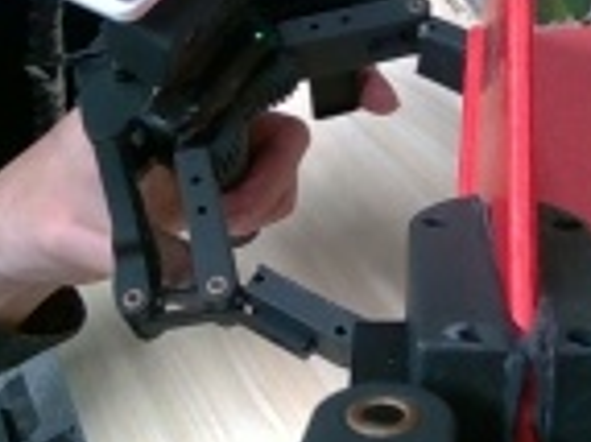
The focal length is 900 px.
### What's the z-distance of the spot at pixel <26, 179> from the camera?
31.0 centimetres

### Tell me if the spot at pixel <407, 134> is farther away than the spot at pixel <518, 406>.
yes

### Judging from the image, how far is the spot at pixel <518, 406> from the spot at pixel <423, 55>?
21.9 centimetres

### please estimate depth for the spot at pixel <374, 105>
31.0 centimetres

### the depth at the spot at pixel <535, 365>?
7.7 centimetres

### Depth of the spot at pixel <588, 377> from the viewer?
7.3 centimetres

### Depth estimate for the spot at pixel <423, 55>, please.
28.4 centimetres

